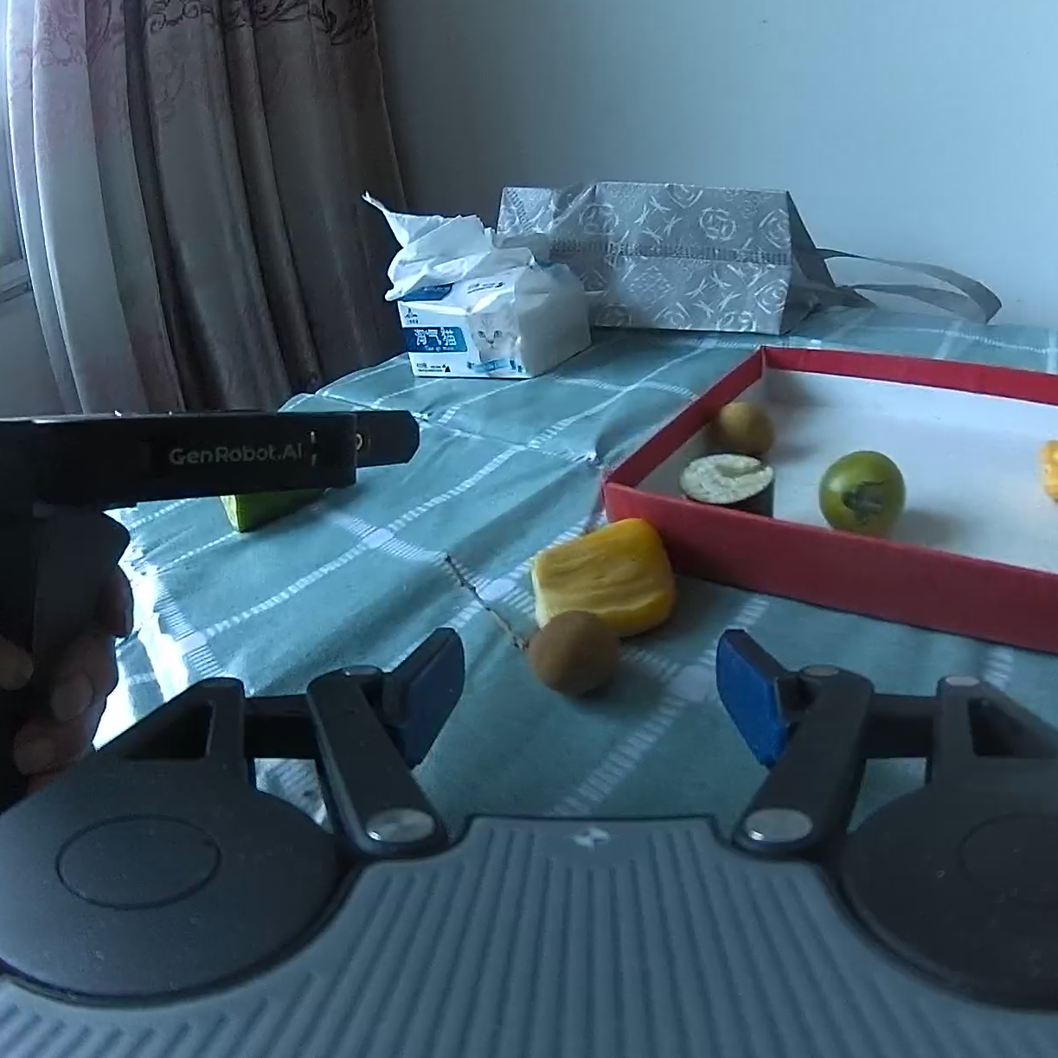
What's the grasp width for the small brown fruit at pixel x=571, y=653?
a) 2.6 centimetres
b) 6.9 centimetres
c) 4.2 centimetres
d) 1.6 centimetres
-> a) 2.6 centimetres
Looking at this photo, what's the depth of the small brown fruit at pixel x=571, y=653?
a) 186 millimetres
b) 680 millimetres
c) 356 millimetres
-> a) 186 millimetres
